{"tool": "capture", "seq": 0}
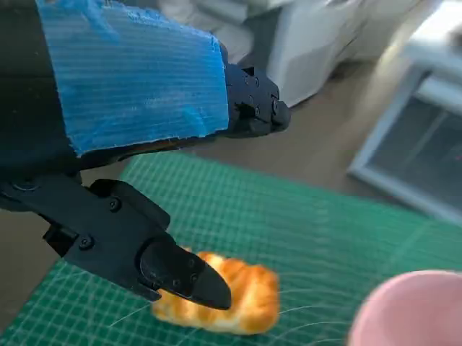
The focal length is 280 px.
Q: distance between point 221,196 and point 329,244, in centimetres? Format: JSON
{"answer_cm": 14.3}
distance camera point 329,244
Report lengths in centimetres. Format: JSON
{"answer_cm": 33.4}
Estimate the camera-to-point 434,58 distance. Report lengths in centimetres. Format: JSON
{"answer_cm": 78.7}
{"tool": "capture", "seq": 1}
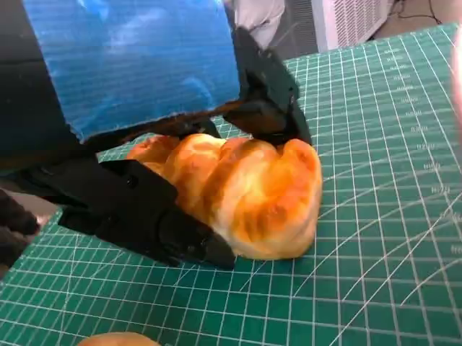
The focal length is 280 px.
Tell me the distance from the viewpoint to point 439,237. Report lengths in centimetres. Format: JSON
{"answer_cm": 12.0}
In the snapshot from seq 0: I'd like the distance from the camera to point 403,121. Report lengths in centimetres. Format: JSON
{"answer_cm": 106.4}
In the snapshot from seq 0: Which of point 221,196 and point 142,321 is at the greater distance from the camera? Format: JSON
{"answer": "point 221,196"}
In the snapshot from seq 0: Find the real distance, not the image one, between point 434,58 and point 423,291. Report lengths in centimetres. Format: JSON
{"answer_cm": 81.8}
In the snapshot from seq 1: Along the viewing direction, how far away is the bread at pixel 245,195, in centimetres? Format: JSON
{"answer_cm": 12.7}
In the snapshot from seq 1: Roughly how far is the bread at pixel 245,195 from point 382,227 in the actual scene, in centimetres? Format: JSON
{"answer_cm": 6.7}
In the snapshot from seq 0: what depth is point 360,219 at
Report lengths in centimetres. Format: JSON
{"answer_cm": 36.9}
